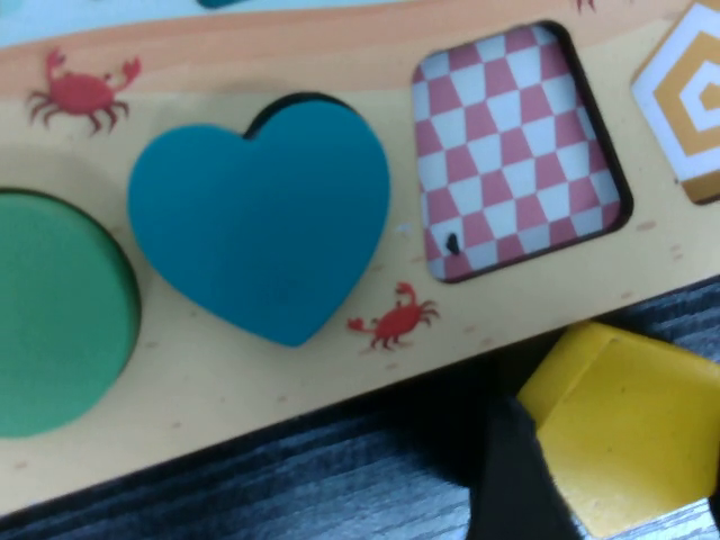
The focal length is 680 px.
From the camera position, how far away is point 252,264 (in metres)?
0.095

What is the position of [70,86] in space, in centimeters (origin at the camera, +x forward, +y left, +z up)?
(9.3, 3.9, 2.6)

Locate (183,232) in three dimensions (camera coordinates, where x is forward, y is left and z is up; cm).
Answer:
(9.2, 2.4, 0.6)

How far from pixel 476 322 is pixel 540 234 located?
18 mm

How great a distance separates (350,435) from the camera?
116 mm

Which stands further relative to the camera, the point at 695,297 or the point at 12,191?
the point at 695,297

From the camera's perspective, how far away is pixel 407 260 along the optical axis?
0.103 metres

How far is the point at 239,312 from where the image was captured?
0.314 feet

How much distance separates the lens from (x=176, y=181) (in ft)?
0.298

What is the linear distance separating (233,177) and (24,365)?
1.49 inches

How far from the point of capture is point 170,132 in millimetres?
89

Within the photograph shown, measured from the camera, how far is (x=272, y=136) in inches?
3.59

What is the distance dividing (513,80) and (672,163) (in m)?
0.029

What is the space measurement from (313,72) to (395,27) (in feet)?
0.043

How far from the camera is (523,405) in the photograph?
0.109 m

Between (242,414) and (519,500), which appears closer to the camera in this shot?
(519,500)

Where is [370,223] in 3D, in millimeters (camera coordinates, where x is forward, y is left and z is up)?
(96, -1, 8)

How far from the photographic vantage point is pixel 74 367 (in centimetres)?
9.4
